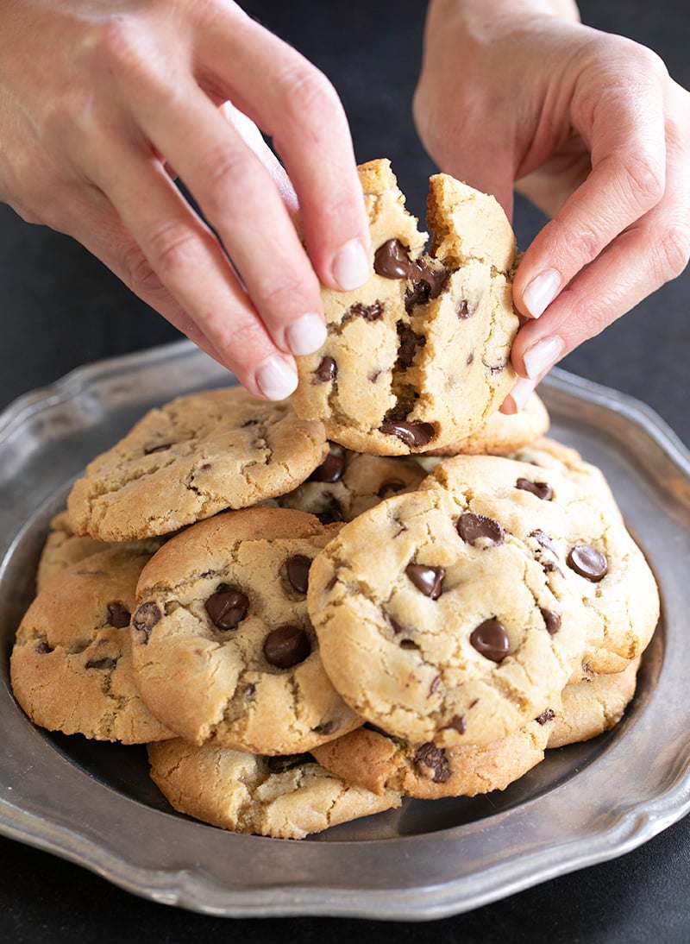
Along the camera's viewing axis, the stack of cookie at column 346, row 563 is 36 cm out.
